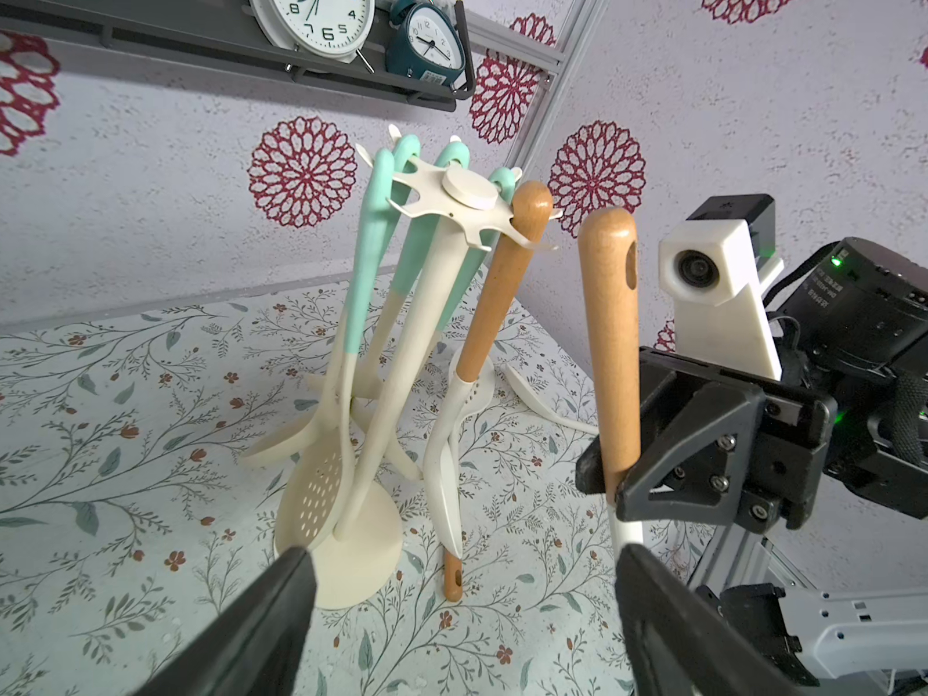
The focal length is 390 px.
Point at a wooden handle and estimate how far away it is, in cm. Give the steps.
Position in the image: (609, 338)
Opposite edges: (604, 208), (629, 469)
Size in the image = sqrt((629 - 604)^2 + (469 - 208)^2) = 262 px
Real size ≈ 10.0 cm
Distance = focal length * real size / size in the image = 390 * 10.0 / 262 = 14.9 cm
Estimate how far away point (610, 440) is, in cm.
16.2
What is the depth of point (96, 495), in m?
0.384
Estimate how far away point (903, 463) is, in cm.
20.3
